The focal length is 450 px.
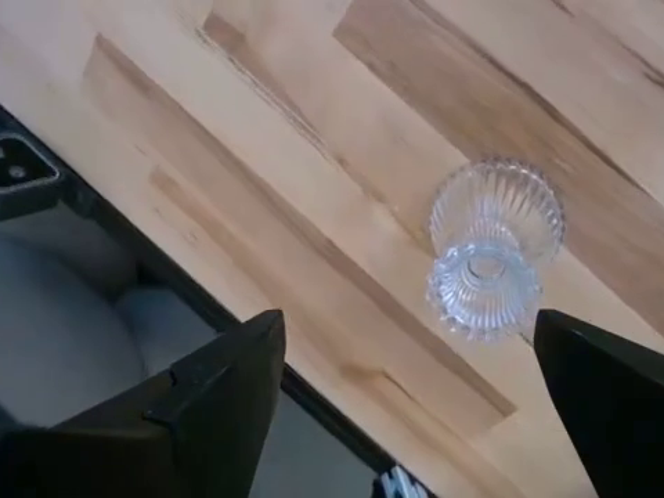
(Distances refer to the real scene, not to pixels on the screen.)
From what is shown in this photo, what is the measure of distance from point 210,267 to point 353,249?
10.6 cm

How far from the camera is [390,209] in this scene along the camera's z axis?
24.6 cm

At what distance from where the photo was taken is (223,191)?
28.6 cm

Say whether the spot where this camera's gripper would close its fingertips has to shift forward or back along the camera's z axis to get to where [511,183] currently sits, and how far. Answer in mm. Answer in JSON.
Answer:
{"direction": "forward", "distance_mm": 108}

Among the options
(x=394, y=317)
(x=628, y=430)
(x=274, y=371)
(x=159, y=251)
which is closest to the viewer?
(x=628, y=430)

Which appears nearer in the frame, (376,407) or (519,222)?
(519,222)

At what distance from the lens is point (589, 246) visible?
211mm

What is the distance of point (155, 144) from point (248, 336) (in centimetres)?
24.0

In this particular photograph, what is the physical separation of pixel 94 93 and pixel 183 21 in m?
0.09

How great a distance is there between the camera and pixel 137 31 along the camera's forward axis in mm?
271

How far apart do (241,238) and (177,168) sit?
0.195ft

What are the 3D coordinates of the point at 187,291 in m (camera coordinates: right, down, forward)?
(-0.101, 0.030, 0.327)

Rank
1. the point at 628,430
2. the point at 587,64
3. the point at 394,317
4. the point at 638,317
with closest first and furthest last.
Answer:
the point at 628,430, the point at 587,64, the point at 638,317, the point at 394,317

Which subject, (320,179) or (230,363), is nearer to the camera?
(230,363)

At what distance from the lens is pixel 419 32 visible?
209 mm

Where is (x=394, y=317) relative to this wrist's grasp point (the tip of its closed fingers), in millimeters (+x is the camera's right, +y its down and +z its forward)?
(17, 23, 161)

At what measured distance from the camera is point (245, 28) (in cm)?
24.4

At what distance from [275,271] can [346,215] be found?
6.5 centimetres

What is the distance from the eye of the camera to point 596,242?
0.684 ft

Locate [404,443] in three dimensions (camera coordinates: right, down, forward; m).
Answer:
(0.050, 0.132, 0.300)

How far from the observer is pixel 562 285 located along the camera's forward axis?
222 mm

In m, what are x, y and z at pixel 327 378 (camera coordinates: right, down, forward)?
(-0.002, 0.088, 0.307)

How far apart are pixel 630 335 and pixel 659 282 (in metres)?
0.03

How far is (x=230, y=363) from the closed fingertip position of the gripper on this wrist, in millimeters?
49

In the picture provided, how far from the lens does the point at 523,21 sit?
0.19 meters

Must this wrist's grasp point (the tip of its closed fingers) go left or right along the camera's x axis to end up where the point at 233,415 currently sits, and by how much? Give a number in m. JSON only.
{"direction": "left", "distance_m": 0.038}
